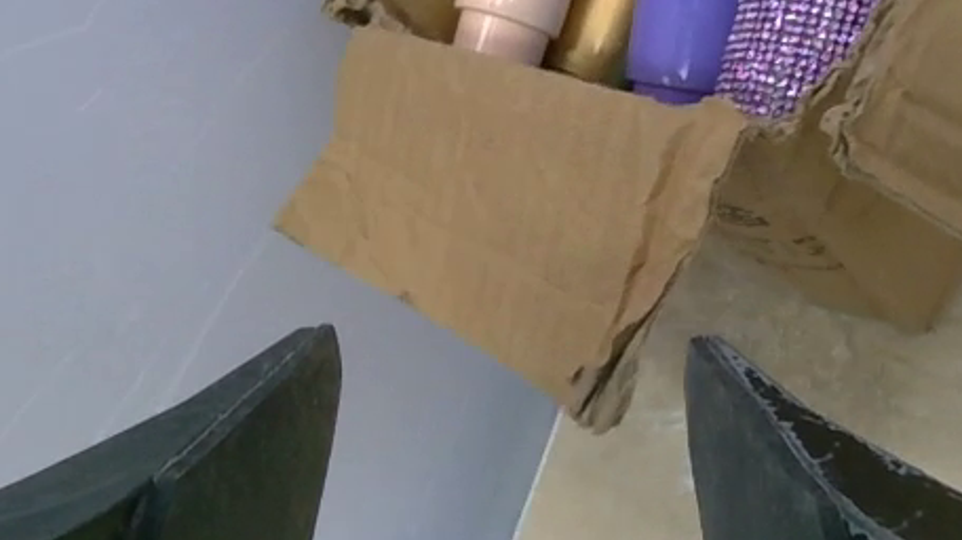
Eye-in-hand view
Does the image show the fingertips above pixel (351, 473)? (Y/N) Y
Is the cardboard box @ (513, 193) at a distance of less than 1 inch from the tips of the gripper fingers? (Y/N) N
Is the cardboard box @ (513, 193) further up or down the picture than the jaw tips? up
